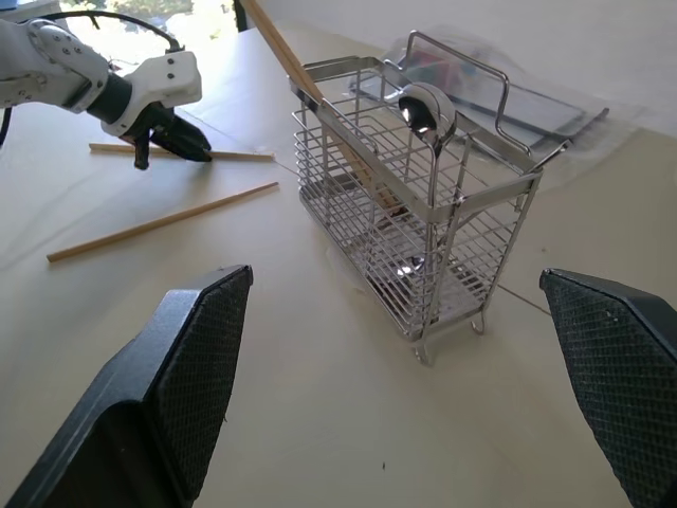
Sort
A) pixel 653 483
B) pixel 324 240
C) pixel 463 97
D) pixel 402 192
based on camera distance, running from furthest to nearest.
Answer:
pixel 463 97, pixel 324 240, pixel 402 192, pixel 653 483

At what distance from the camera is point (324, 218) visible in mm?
417

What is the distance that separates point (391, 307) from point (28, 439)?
0.268 metres

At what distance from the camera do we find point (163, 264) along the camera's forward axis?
0.387m

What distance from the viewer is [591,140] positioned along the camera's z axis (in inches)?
20.88

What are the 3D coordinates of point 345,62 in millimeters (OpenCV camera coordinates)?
(10, -161, 350)

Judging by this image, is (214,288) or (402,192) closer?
(214,288)

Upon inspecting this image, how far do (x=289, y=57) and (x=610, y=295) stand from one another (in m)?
0.307

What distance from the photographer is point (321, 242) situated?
15.90 inches

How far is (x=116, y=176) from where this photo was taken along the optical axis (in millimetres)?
487

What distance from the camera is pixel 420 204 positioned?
0.707 feet

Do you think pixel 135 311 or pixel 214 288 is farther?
pixel 135 311

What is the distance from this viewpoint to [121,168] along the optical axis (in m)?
0.498

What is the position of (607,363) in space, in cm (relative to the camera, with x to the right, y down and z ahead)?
(5.0, 2.0, 7.6)

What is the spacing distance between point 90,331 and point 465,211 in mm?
302

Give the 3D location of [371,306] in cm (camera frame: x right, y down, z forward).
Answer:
(3.1, 4.4, 34.4)

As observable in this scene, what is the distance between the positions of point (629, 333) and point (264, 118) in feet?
1.915

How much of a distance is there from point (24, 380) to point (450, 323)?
12.53 inches

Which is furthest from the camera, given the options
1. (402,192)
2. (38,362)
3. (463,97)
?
(463,97)

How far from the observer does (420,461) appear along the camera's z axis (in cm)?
25.4

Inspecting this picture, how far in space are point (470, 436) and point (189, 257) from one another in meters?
0.281

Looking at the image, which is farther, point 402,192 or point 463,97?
point 463,97

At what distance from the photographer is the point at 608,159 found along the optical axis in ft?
1.635
